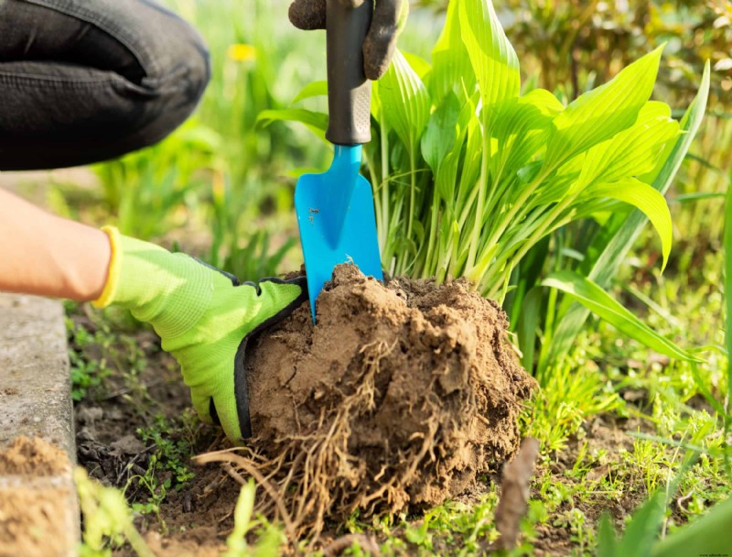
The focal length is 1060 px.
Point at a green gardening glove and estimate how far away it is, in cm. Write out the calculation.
Pixel: (199, 321)
Edges: (109, 227), (250, 436)
Apparent span = √((250 - 109)² + (436 - 227)²) = 252 px
True span ≈ 19.8 cm
Distance = focal length · true span / apparent span = 1060 · 19.8 / 252 = 83.3 cm
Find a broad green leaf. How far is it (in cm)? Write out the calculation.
Pixel: (635, 219)
Edges: (550, 359), (709, 68)
Apparent span = √((709 - 550)² + (359 - 68)²) = 332 px
True span ≈ 29.7 cm
Distance = focal length · true span / apparent span = 1060 · 29.7 / 332 = 94.8 cm
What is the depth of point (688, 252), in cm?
126.3
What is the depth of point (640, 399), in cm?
104.0
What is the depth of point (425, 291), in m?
0.88
